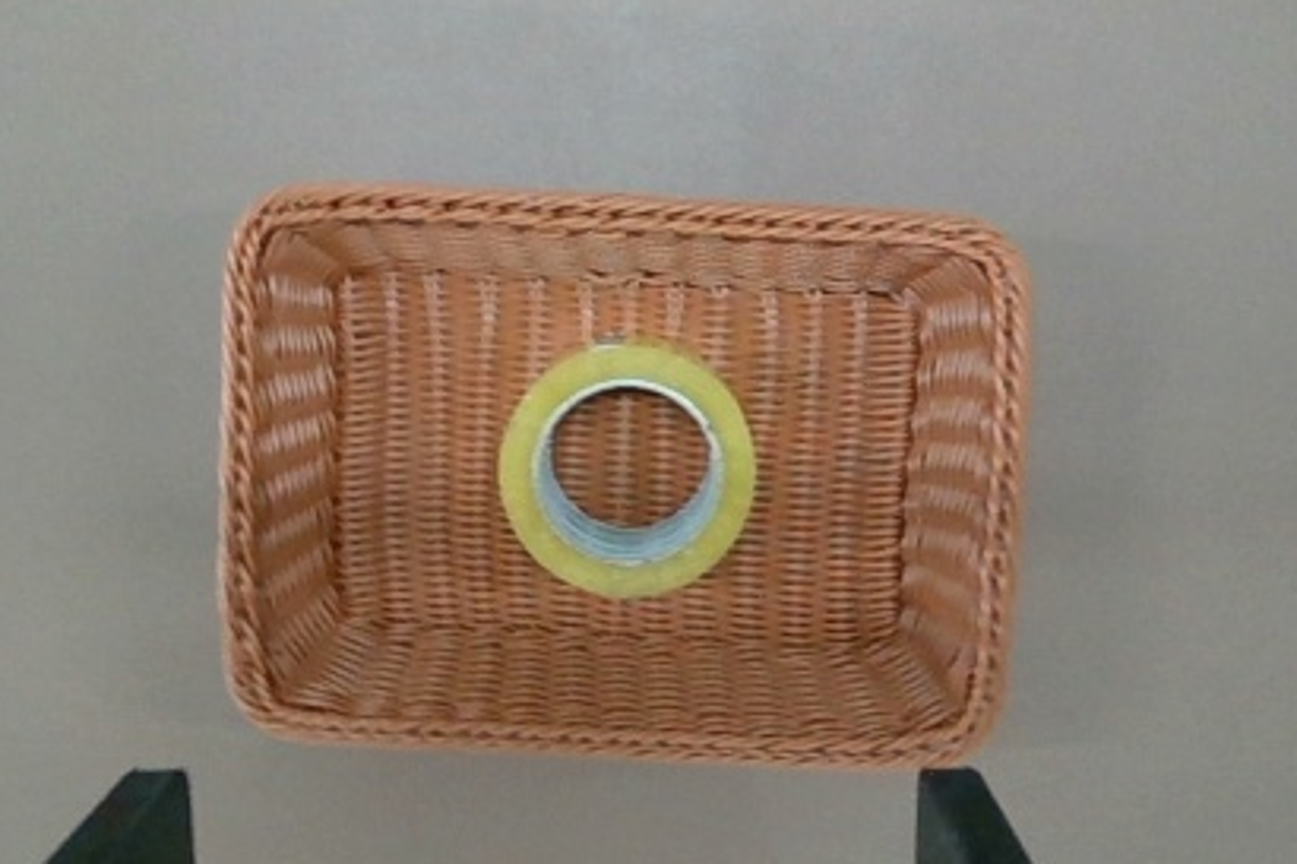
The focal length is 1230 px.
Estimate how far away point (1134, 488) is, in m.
0.593
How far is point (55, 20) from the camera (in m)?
0.572
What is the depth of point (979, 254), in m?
0.524
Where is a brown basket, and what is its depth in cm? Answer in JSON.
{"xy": [397, 318], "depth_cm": 57.9}
